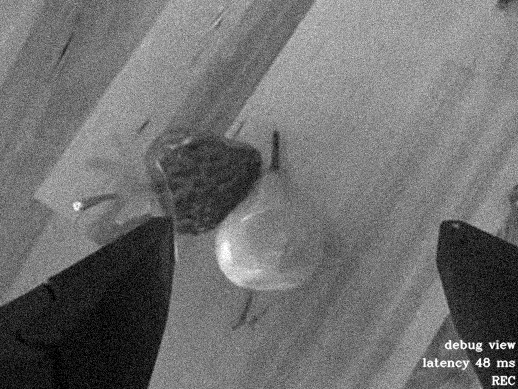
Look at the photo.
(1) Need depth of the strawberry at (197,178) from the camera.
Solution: Looks like 5.6 in.
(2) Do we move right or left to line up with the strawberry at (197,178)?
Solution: That's left.
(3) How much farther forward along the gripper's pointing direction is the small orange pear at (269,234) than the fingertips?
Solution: About 1.0 in, forward only.
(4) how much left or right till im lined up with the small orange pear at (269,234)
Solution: About 0.3 in left.
